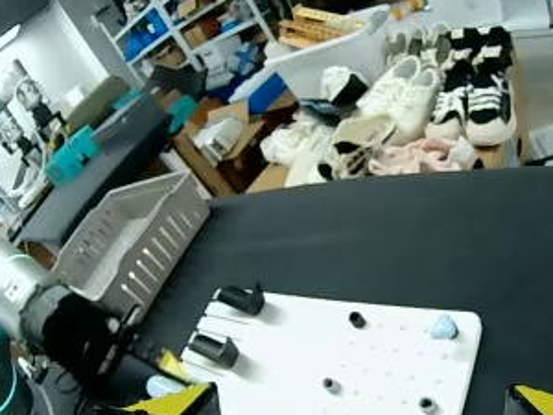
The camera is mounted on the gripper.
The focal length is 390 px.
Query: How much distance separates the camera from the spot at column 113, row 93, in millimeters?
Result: That's 3488 mm.
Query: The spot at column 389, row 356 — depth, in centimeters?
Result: That's 26.9 cm.
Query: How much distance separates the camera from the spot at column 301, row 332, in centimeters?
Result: Its depth is about 33.6 cm.
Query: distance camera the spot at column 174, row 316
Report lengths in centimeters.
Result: The depth is 48.2 cm.
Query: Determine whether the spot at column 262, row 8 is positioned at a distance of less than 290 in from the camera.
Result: yes
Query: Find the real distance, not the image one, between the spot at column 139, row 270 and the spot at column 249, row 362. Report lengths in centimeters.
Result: About 25.3 cm apart.
